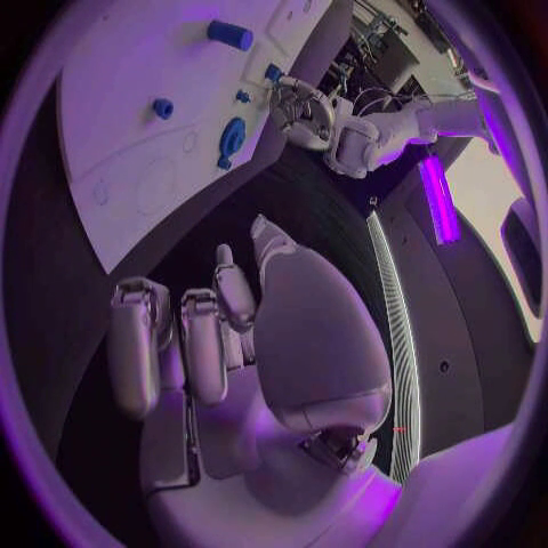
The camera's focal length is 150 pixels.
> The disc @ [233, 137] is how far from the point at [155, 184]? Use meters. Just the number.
0.15
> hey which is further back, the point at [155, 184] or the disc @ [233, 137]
disc @ [233, 137]
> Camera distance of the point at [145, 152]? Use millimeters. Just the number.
104
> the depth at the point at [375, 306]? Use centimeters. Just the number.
147
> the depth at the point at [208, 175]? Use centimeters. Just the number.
25
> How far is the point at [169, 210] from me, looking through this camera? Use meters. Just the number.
0.20
